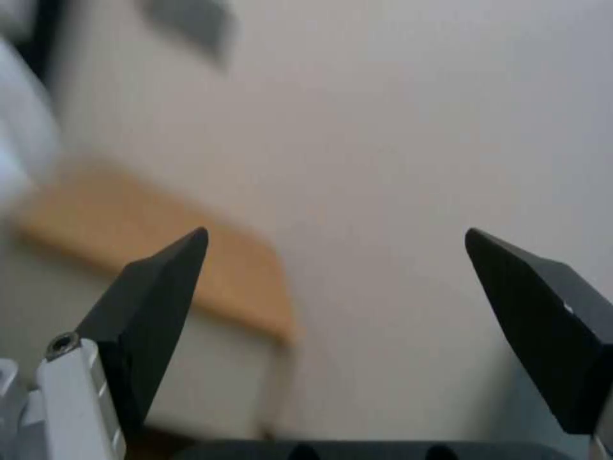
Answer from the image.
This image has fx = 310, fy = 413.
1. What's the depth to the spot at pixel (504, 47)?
The distance between the lens and the spot at pixel (504, 47) is 77.8cm.
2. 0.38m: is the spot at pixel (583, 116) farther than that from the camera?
yes
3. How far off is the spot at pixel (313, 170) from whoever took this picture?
Looking through the camera, the spot at pixel (313, 170) is about 74.4cm away.
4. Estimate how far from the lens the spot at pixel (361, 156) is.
The range from the camera to the spot at pixel (361, 156) is 76.1cm.
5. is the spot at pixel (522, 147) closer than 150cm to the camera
yes
